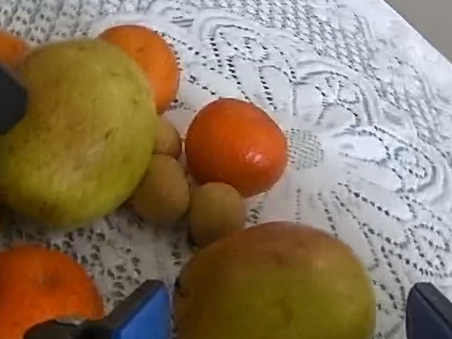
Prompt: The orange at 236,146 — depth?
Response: 24.9 cm

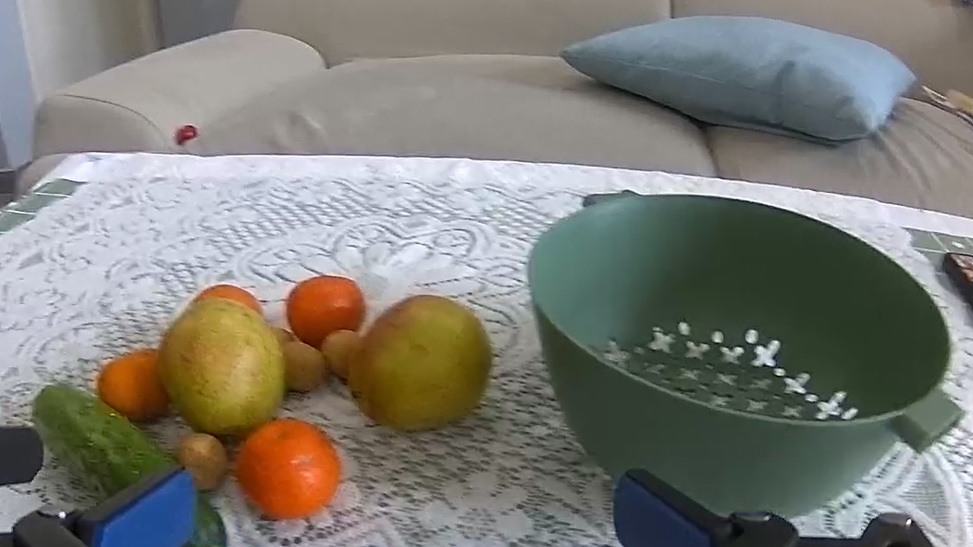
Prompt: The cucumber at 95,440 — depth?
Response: 26.2 cm

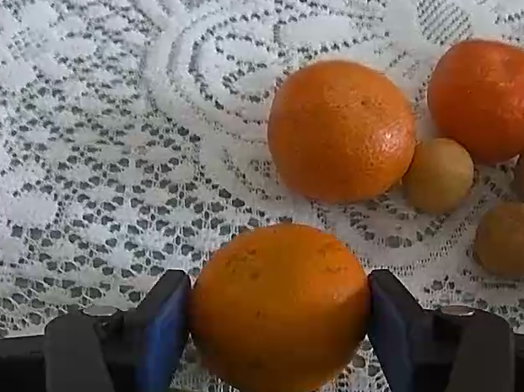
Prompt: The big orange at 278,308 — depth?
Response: 12.8 cm

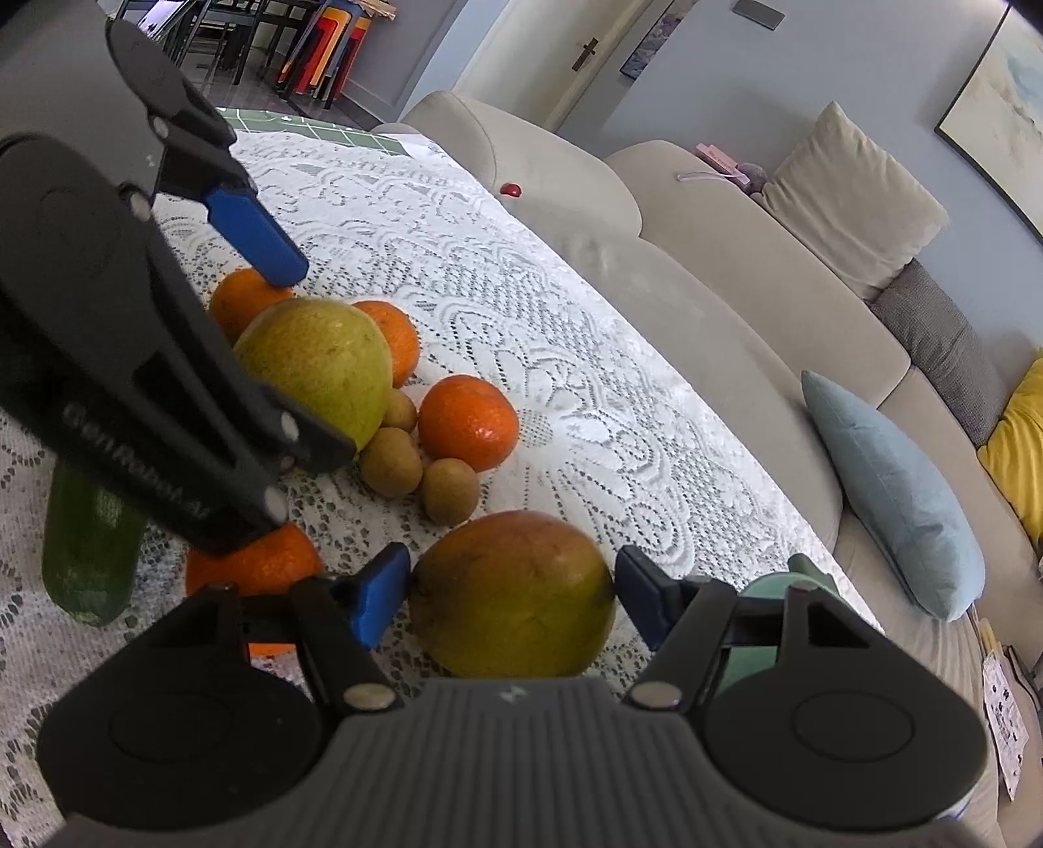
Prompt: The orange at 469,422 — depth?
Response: 20.7 cm

